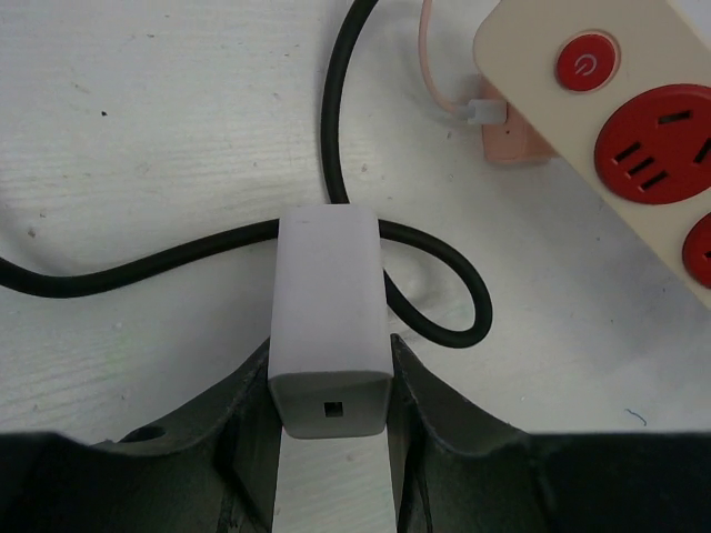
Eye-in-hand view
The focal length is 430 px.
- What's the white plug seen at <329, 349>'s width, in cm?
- 2.9 centimeters
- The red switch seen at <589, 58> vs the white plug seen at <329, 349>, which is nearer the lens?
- the white plug
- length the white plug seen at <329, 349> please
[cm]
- 6.9 centimeters
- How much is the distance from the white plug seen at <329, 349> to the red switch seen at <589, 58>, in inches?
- 4.4 inches
